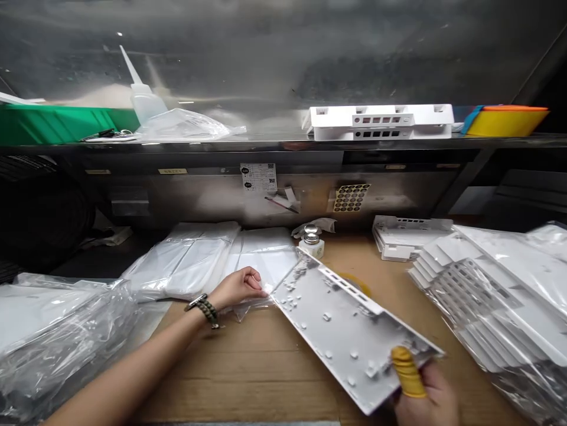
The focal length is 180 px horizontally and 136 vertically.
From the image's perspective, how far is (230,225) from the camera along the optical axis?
2.124ft

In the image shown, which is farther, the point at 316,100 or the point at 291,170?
the point at 291,170

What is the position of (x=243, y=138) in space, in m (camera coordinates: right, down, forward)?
(-0.093, -0.228, 0.437)

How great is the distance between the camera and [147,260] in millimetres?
475

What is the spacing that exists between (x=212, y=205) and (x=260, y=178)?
0.267 meters

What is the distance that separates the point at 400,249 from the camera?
48.4 centimetres

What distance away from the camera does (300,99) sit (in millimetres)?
403

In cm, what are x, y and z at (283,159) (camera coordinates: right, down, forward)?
(-0.1, -31.5, 82.9)

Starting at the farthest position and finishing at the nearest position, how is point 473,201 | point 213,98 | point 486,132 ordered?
point 473,201, point 213,98, point 486,132

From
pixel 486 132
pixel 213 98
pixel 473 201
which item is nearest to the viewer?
pixel 486 132

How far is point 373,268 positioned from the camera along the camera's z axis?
48.2cm

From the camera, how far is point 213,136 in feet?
1.117

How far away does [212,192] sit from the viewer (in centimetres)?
74.4

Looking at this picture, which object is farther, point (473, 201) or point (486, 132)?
point (473, 201)

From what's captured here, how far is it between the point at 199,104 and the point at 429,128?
18.38 inches

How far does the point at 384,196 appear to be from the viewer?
0.570 m

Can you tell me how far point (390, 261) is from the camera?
49.9 cm

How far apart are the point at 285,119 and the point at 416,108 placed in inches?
10.14

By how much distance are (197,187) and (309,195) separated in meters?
0.428

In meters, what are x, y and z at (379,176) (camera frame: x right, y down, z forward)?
(0.280, -0.141, 0.529)

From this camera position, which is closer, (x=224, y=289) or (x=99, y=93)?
(x=224, y=289)

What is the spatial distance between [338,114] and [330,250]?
445 millimetres

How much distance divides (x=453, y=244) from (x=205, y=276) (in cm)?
51.8
